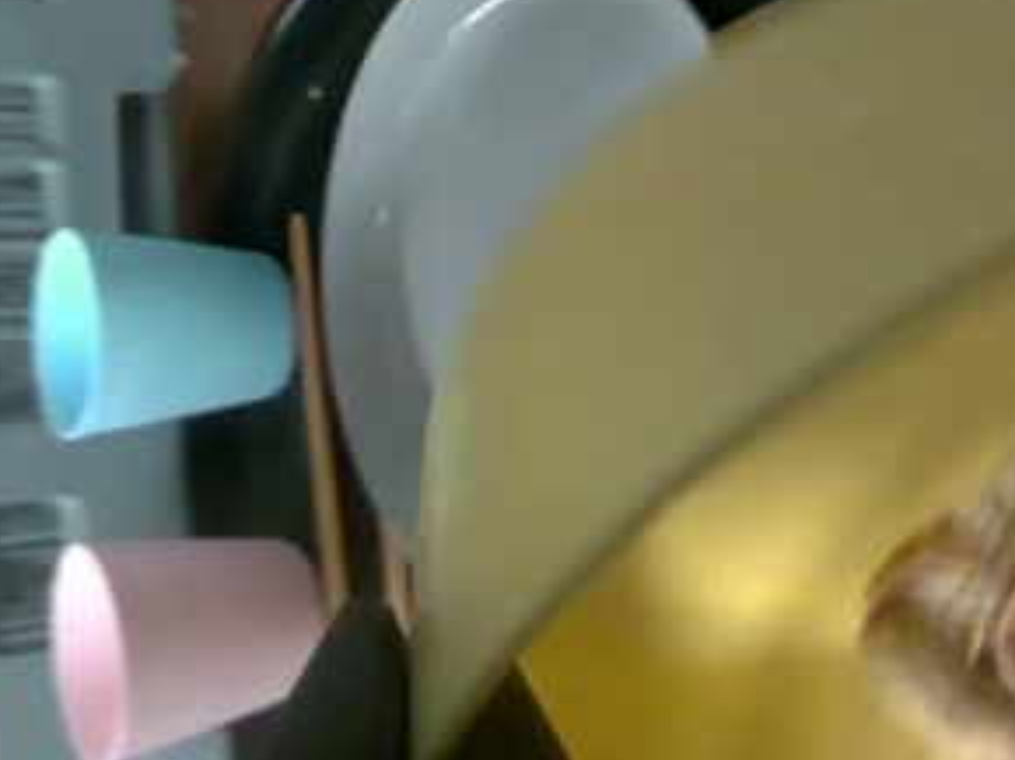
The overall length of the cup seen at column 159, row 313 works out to 0.103 m.
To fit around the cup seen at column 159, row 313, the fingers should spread 0.064 m.
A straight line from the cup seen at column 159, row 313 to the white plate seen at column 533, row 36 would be 0.166 m long.
